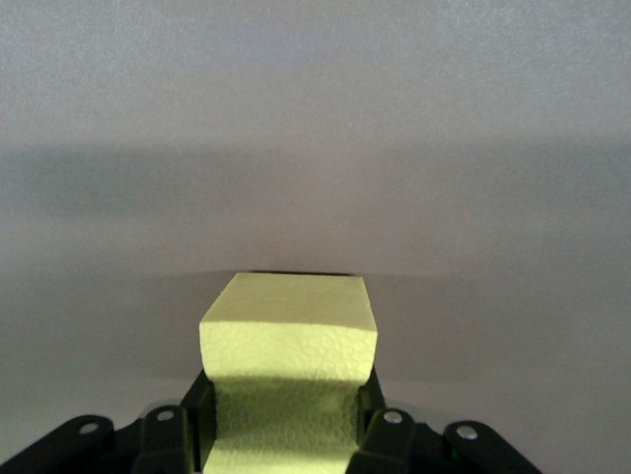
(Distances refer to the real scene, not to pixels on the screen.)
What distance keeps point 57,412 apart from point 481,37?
29.2 cm

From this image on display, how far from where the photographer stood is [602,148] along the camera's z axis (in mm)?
174

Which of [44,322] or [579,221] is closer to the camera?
[579,221]

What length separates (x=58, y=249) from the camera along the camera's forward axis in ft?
0.65

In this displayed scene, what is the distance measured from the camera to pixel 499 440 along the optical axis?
104mm

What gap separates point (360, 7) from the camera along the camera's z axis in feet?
0.52

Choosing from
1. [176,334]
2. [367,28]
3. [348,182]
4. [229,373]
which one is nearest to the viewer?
[229,373]

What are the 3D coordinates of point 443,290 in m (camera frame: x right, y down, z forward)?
(0.064, 0.027, 0.198)

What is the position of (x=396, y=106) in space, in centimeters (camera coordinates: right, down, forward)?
(3.4, -5.5, 17.0)

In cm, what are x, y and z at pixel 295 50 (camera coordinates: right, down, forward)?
(-0.8, -7.6, 16.4)

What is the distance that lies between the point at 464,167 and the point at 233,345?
0.12 m

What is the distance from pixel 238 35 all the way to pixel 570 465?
0.955ft

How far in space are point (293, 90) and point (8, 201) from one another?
14.5 centimetres

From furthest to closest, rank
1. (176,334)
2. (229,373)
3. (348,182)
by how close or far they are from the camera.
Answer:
(176,334) > (348,182) > (229,373)

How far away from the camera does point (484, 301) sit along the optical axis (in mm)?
199

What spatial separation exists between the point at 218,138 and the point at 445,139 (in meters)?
0.10

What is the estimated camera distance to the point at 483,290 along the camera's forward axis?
19.7 cm

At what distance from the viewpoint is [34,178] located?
0.607 ft

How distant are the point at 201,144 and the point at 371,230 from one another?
0.09m

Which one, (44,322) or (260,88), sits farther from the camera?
(44,322)

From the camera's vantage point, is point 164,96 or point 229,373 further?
point 164,96

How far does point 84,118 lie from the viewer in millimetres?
175

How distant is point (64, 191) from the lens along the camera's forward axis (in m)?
0.19
